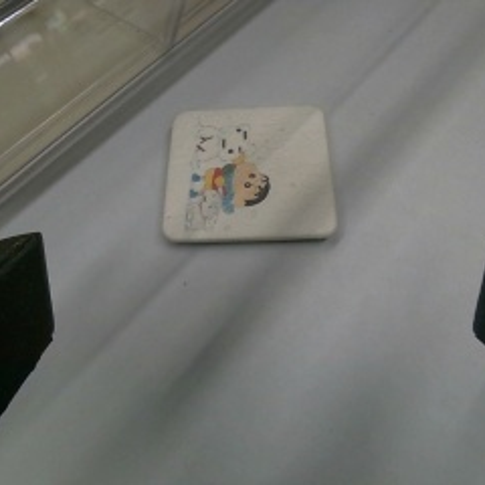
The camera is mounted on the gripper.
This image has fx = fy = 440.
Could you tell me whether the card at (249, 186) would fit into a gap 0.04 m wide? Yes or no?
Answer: no
